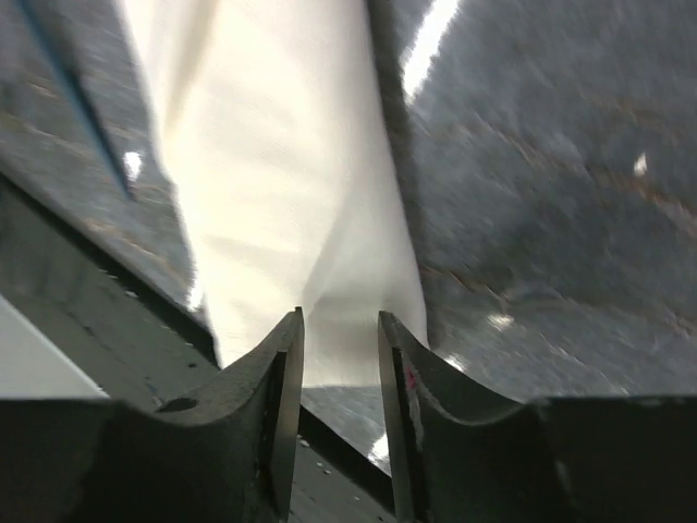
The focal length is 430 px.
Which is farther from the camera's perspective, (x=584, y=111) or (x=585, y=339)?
(x=585, y=339)

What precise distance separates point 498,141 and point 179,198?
4.73 inches

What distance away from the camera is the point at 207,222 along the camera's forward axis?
0.547 ft

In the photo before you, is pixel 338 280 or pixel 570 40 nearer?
pixel 570 40

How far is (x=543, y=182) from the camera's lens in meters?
0.122

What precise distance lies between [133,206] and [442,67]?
171 millimetres

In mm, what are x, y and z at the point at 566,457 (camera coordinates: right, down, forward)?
(17, 15, 32)

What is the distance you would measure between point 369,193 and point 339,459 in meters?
0.151

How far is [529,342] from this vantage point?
14.4 cm

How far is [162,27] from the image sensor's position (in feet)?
0.461

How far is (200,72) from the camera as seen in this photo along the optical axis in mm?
143

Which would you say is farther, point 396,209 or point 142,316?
point 142,316

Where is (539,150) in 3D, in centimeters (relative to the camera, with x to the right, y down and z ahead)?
(5.5, -3.2, 12.0)

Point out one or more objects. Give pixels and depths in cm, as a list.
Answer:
- napkin (283,185): 14.8 cm

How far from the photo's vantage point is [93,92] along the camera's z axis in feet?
0.654

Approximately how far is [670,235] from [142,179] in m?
0.212

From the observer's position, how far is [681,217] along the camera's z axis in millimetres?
110

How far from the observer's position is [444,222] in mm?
142
